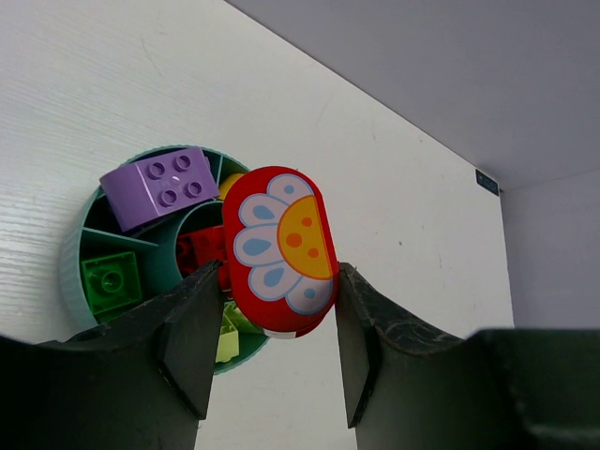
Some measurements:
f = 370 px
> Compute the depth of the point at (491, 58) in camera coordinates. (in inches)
approximately 18.7 inches
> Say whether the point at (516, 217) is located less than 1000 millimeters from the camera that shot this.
yes
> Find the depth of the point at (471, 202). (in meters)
approximately 0.718 meters
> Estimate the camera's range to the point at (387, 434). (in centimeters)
approximately 7.3 centimeters
